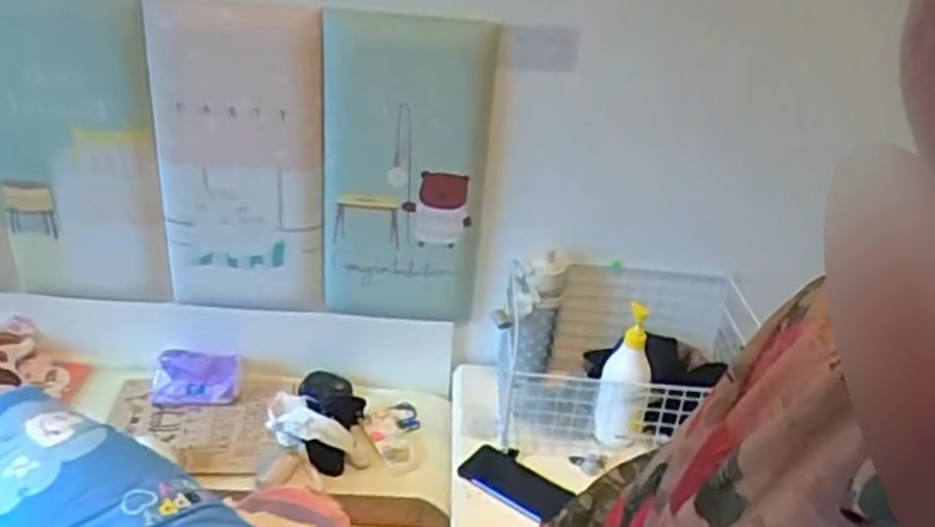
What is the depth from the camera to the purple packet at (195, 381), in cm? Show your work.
Opposite edges: (153, 379), (238, 378)
True size across the line of sight ≈ 14.0 cm
Size in pixels = √((238 - 153)² + (379 - 378)²) = 85 px
Focal length ≈ 790 px
Depth = focal length × true size / size in pixels = 790 × 14.0 / 85 = 130.1 cm
